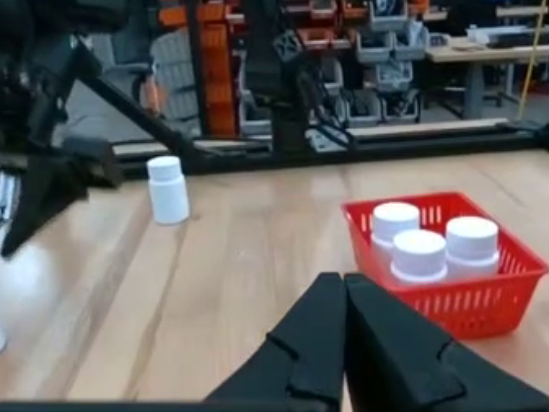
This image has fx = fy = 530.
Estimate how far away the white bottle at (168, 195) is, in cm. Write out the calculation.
Real size ≈ 7.8 cm
Endpoints: (163, 156), (172, 224)
Size in pixels = √((172 - 163)² + (224 - 156)²) = 69 px
Distance = focal length · real size / size in pixels = 530 · 7.8 / 69 = 59.9 cm
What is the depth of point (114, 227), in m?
0.61
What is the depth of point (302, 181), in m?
0.70
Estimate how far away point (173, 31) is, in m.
2.57
